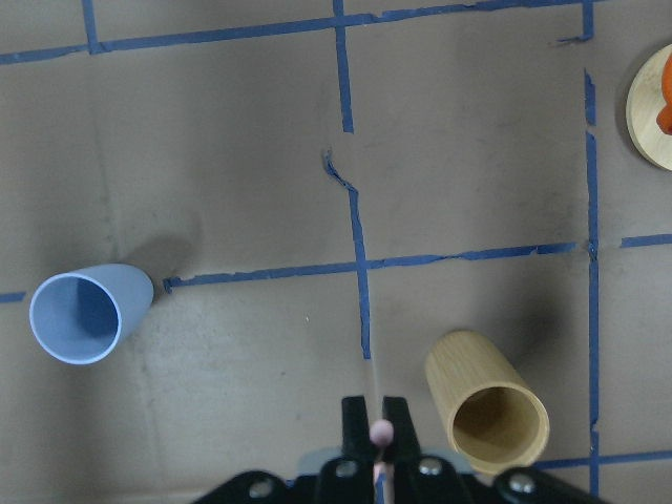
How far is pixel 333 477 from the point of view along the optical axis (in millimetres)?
109

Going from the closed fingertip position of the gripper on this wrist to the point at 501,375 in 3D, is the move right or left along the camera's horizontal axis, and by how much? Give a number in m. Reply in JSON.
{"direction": "right", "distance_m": 0.120}

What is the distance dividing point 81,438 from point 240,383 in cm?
19.3

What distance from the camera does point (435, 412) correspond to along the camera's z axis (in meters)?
0.525

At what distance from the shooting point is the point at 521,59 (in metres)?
0.467

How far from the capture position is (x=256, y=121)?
0.481 metres

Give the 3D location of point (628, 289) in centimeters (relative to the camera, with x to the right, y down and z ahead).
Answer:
(29.6, 4.2, 50.0)

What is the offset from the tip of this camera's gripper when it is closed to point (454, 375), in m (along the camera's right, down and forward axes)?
(0.086, 0.050, 0.261)

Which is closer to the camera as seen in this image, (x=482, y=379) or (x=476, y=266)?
(x=482, y=379)

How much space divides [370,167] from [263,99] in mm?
125

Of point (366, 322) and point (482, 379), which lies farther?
point (366, 322)

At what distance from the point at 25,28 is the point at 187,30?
160 mm

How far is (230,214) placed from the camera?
496 mm

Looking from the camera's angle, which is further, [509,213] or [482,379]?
[509,213]

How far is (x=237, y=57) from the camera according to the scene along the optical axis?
0.471 metres

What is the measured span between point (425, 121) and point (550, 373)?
0.296m

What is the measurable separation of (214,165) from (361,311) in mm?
212

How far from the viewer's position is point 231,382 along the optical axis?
1.721 feet

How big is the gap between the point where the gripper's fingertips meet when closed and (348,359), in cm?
36.3

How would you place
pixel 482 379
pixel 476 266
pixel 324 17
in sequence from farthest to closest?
pixel 476 266
pixel 324 17
pixel 482 379

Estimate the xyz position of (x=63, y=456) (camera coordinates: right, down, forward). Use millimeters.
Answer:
(-313, 233, 542)

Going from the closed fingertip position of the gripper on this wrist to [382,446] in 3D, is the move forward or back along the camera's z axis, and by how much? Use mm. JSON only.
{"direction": "back", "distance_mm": 26}

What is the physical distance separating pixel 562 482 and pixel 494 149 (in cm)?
41.7

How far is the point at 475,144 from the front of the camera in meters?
0.480

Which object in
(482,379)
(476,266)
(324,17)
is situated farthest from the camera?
(476,266)

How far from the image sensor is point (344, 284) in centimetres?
50.5

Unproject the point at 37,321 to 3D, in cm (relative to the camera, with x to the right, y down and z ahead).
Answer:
(-26.0, 6.2, 41.2)
